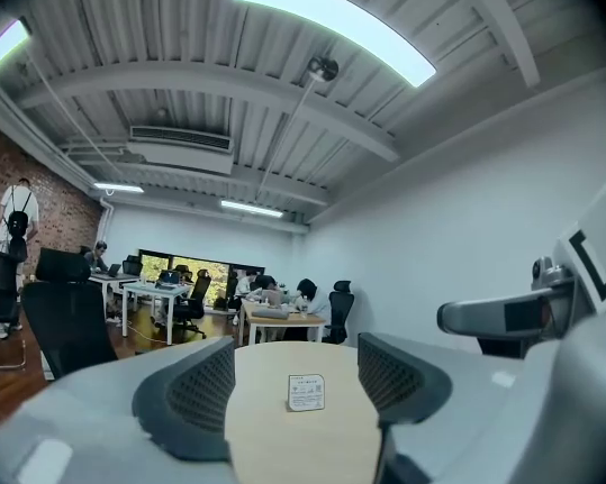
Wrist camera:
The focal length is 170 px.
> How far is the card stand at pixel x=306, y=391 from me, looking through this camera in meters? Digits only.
0.41
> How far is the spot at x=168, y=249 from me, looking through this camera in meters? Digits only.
3.48
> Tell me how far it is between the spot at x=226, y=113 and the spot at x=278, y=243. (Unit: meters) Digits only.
3.32
